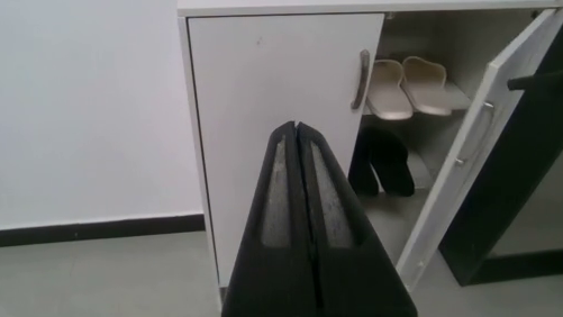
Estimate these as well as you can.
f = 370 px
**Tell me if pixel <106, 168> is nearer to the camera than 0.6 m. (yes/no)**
No

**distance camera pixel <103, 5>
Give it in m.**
0.68 m

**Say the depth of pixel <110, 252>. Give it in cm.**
109 cm

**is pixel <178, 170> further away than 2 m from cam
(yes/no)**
No

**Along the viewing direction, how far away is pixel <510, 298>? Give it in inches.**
43 in

